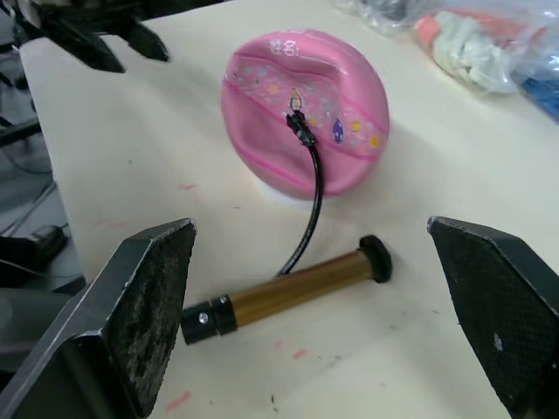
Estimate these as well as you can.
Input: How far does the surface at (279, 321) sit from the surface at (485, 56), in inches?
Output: 18.9 in.
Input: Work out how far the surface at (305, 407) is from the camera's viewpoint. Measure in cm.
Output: 25.7 cm.
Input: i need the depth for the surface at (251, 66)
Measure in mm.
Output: 338 mm.
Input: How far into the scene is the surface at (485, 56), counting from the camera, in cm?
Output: 49.4 cm.
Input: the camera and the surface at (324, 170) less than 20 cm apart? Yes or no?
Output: No.
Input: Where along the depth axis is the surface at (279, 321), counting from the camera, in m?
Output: 0.299 m.
